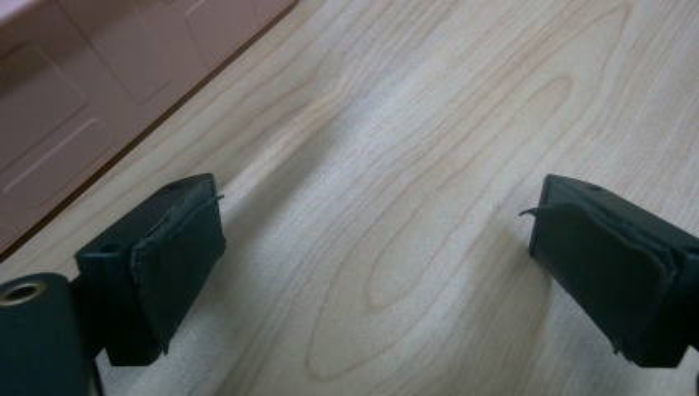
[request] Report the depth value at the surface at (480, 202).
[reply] About 10.4 centimetres
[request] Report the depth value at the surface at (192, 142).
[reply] About 11.1 centimetres
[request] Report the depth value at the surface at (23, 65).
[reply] About 7.2 centimetres
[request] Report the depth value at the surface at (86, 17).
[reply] About 7.6 centimetres
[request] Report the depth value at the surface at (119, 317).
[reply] About 5.9 centimetres
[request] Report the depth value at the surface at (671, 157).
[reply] About 11.1 centimetres
